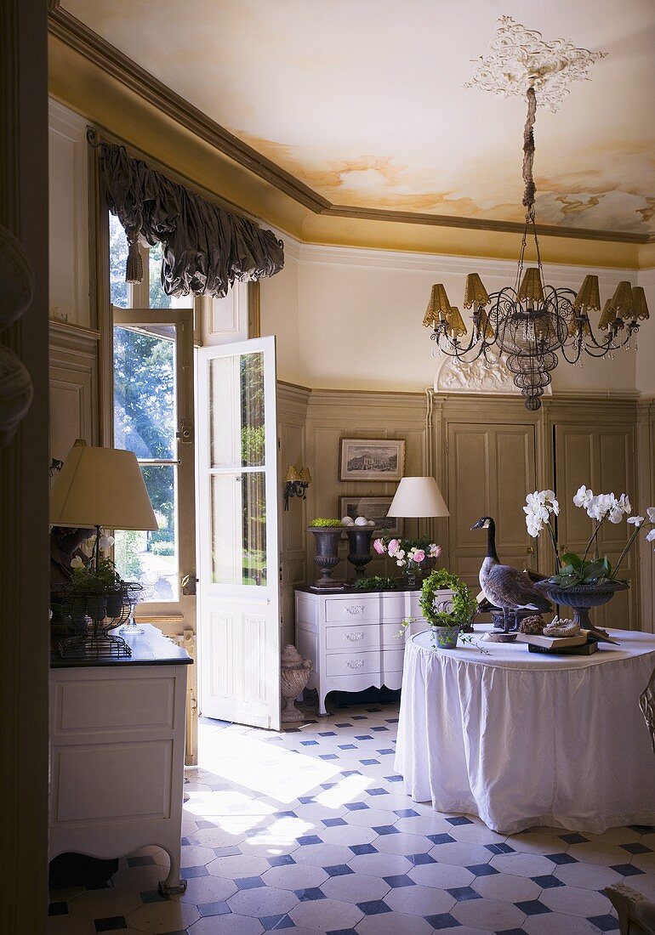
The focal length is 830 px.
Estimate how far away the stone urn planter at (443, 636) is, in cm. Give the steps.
Edges: (431, 633), (460, 633)
Real span ≈ 14.8 cm
Span in pixels = 460 − 431 = 29 px
Depth = focal length × real span / span in pixels = 830 × 14.8 / 29 = 423.6 cm
